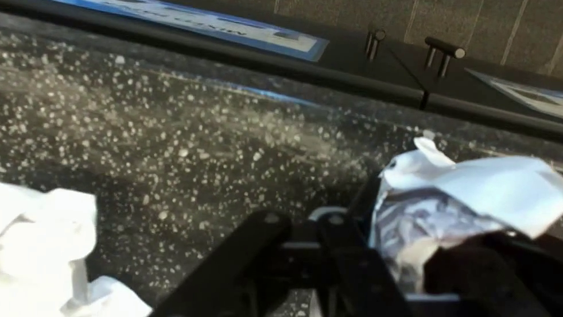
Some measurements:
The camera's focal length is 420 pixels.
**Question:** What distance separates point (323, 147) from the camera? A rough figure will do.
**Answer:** 17 centimeters

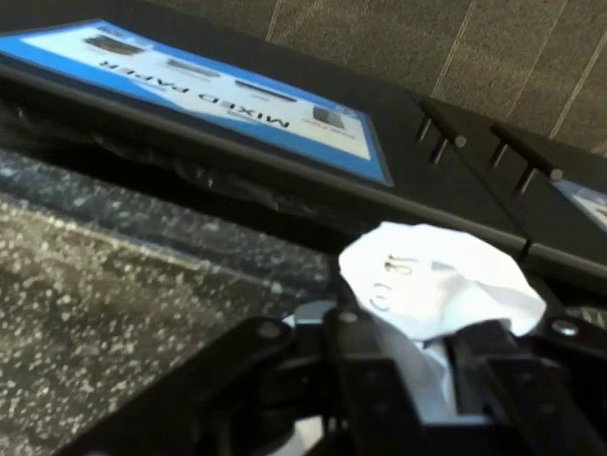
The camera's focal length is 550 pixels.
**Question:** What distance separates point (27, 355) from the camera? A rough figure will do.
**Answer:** 19 centimeters

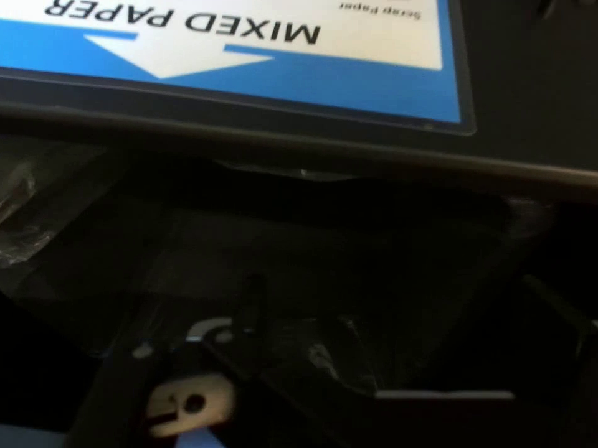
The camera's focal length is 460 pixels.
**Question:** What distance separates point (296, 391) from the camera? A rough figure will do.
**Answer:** 9 centimeters

